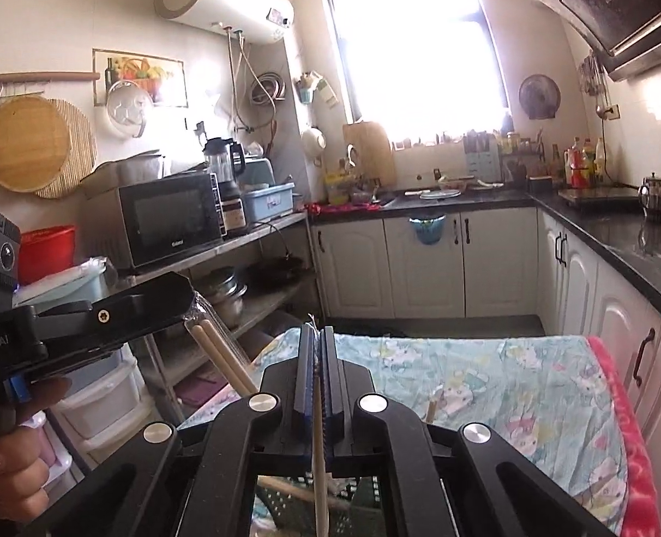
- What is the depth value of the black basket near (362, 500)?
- 29.4 centimetres
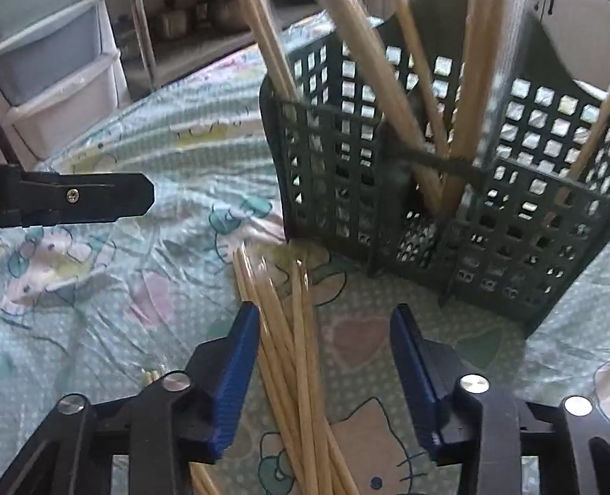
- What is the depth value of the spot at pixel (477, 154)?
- 13.3 centimetres
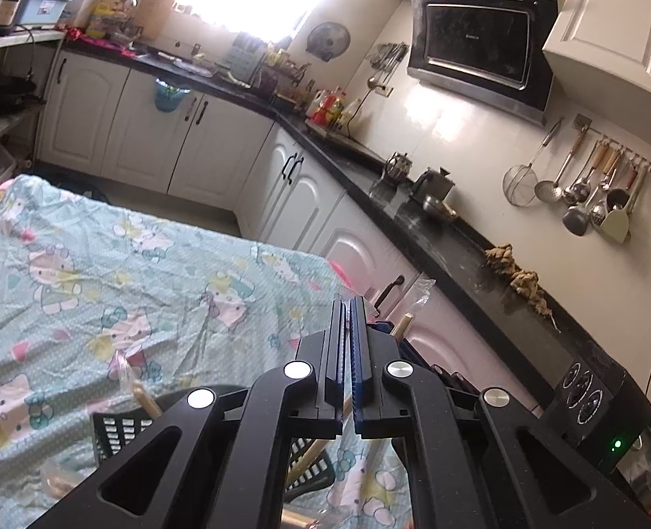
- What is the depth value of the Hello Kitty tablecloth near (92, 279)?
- 34.4 centimetres
